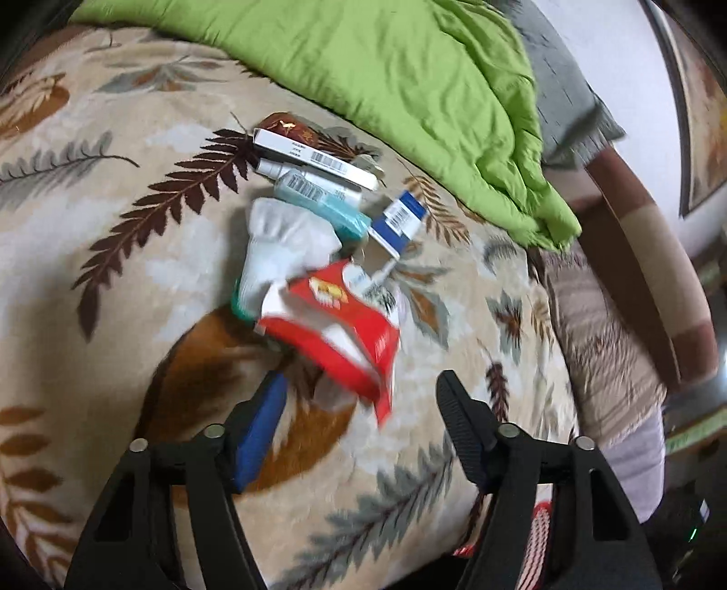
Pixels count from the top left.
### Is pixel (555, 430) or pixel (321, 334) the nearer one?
Pixel (321, 334)

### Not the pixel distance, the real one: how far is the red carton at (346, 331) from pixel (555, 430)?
Approximately 19.0 inches

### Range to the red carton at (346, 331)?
Approximately 5.3 inches

